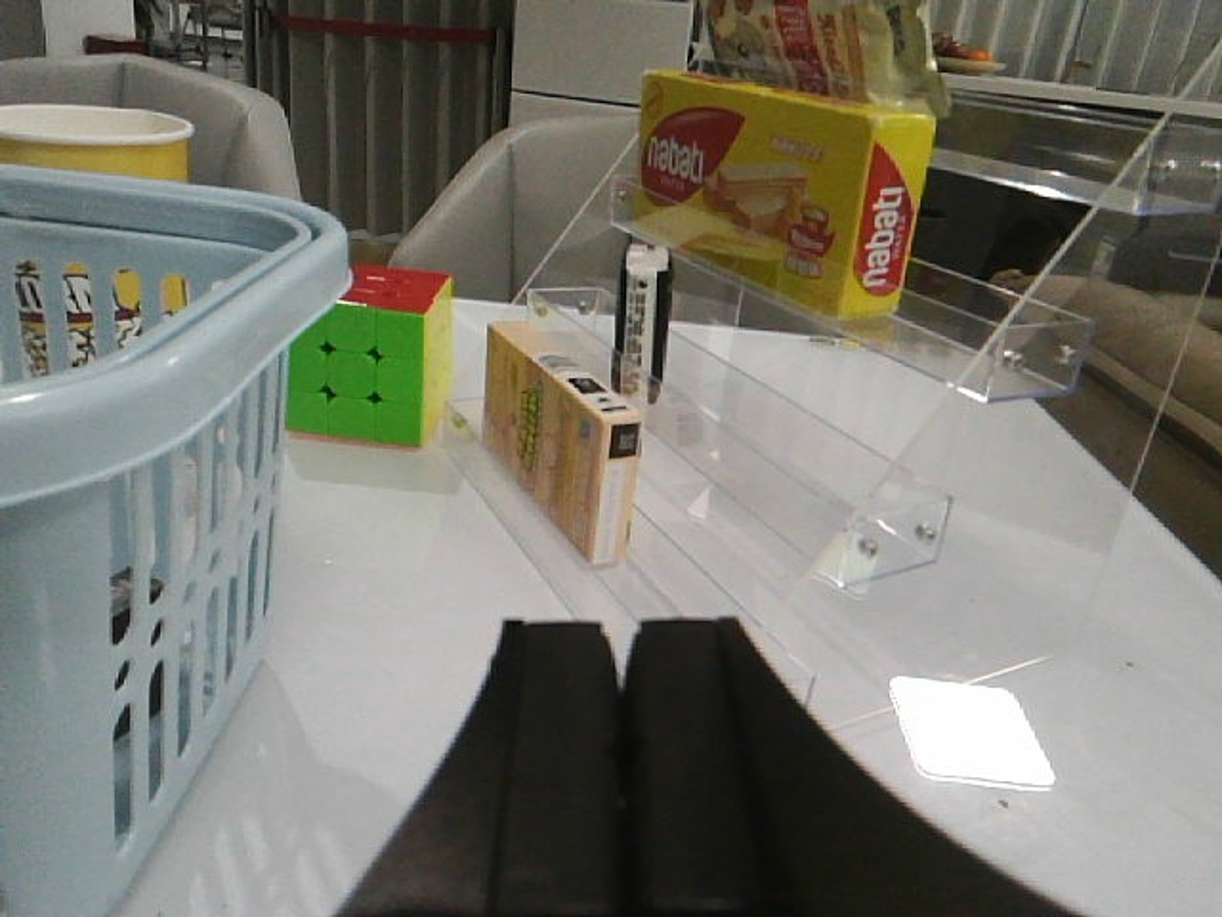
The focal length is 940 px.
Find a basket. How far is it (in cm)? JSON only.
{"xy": [155, 383], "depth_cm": 20.4}
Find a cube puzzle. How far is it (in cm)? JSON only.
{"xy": [373, 352], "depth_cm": 57.2}
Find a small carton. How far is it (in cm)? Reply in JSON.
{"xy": [558, 436], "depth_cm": 49.9}
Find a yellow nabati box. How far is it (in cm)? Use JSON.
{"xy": [783, 182], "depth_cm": 45.3}
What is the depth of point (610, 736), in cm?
9.1
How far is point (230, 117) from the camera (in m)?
1.006
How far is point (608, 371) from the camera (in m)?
0.511
